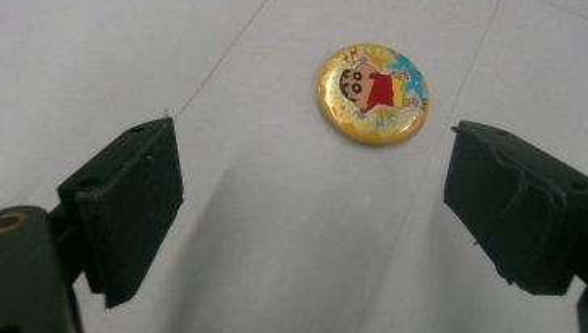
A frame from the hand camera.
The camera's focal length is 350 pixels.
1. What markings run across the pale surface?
Thin, dark straight lines
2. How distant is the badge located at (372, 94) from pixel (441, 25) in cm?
5.5
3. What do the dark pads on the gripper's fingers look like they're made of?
Black foam or rubber
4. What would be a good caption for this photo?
A shiny round badge with a cartoon character lies on a pale surface between two dark gripper fingers.
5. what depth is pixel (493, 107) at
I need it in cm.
14.2
